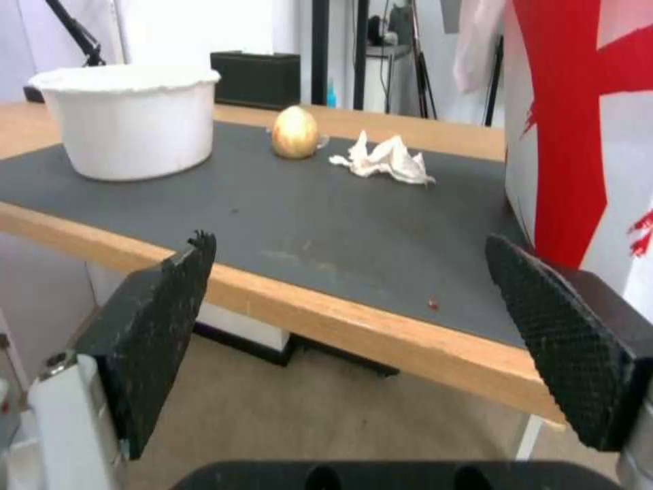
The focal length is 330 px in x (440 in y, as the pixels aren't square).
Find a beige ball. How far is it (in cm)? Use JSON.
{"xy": [295, 133], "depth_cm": 51.6}
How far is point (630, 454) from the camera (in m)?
0.072
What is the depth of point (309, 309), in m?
0.278
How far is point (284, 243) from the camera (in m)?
0.347
